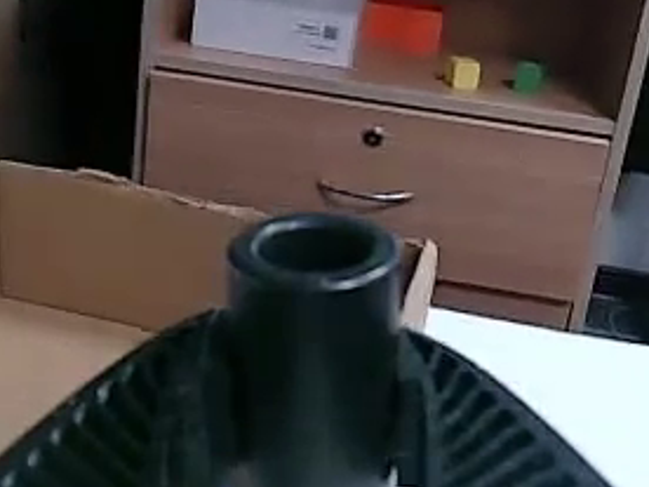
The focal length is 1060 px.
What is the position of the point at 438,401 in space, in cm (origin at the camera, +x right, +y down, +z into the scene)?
(1.3, 1.8, 11.9)

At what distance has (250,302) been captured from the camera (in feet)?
0.41

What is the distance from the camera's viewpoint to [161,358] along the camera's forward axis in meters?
0.12

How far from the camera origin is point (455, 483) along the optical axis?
0.10 m

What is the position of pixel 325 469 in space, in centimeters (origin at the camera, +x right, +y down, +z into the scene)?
(0.0, 2.8, 13.1)

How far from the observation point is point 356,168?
1.30 m

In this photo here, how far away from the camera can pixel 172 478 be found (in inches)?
4.43

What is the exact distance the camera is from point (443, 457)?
0.357 ft

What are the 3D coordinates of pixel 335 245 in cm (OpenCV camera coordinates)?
(0.1, 0.0, 13.9)

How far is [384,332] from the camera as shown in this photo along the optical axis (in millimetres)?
127

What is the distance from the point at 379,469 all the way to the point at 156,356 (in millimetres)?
32

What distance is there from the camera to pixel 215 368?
0.13 meters

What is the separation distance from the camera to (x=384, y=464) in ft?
0.44
